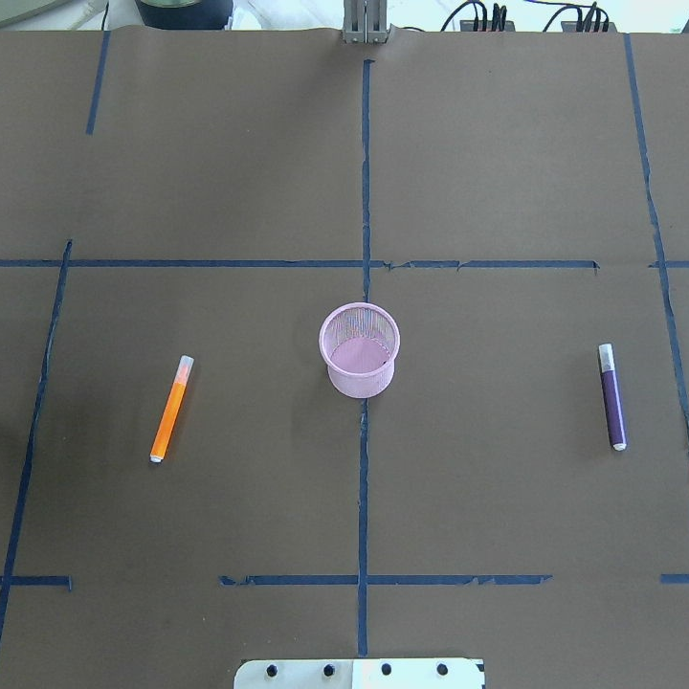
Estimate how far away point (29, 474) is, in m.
0.80
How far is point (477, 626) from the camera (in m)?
0.74
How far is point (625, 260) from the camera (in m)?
0.90
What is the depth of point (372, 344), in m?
0.85
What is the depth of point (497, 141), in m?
0.97
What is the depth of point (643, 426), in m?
0.82
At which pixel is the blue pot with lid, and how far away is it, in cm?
(169, 14), 109.6 cm
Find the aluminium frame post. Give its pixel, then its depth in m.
(365, 21), 0.989 m
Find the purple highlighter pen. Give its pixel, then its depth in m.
(613, 407), 0.824 m
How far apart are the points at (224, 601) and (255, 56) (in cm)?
77.9
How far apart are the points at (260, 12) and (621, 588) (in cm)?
108.2
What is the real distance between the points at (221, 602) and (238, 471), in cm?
14.6
